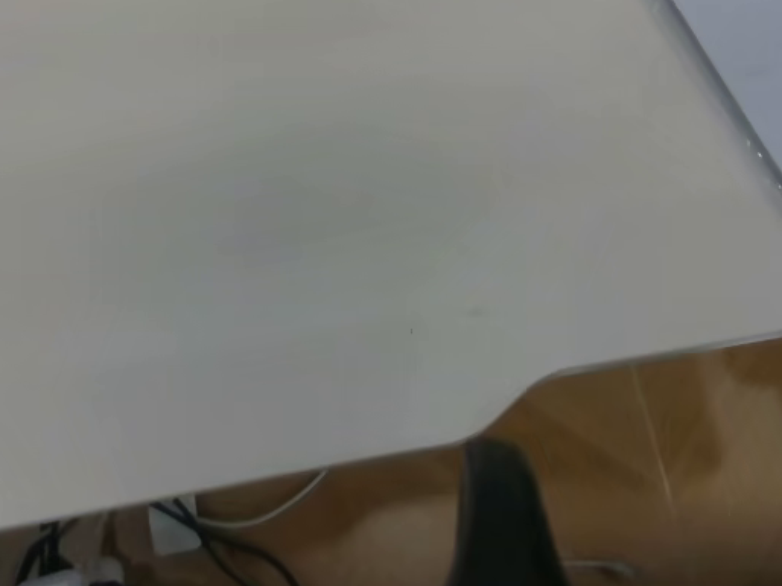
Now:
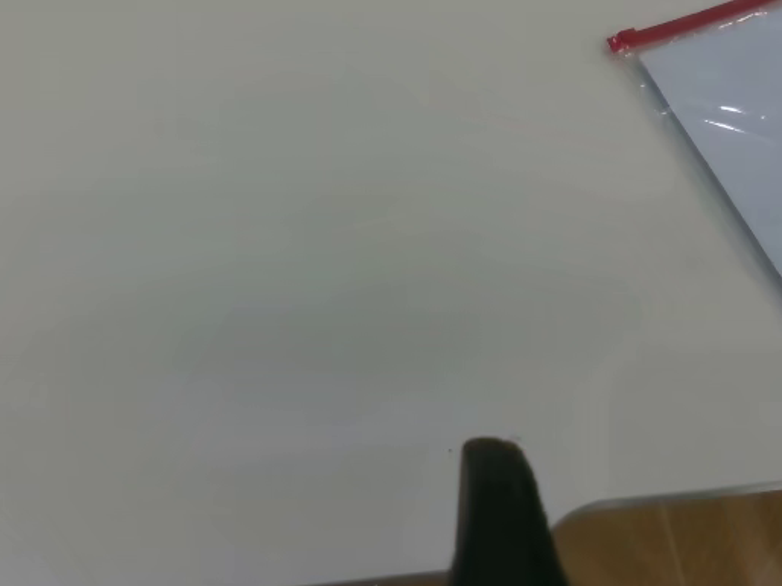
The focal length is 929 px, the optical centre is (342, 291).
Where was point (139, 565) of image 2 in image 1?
[102, 470]
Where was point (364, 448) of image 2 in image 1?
[324, 334]
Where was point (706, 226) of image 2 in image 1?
[671, 70]
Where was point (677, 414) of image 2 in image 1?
[642, 275]
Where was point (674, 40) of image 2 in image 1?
out of view
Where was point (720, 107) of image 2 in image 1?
out of view
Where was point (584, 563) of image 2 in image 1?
[550, 394]
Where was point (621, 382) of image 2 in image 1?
[584, 246]
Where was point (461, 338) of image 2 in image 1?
[418, 212]
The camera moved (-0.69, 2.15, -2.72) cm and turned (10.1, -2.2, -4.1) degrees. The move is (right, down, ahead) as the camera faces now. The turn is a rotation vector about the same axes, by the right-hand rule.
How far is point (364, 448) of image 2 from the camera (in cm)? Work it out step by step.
Match in image 1: (324, 334)
Lens distortion: small
Without the rotation = (324, 334) rotated by (-10.1, 2.2, 4.1) degrees = (351, 501)
Shift in y = 501 − 448 = 53 px
Pixels from centre = 501 − 291 = 210 px
Depth = (focal length × move down − pixels from centre × move ahead) ÷ shift = (929 × 2.15 − 210 × (-2.72)) ÷ 53 = (1997.35 − (-571.2)) ÷ 53 = 2568.55 ÷ 53 = 48.5 cm
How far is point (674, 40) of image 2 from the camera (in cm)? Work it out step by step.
Match in image 1: out of view, so can't triangulate
Estimated depth ≈ 58.4 cm
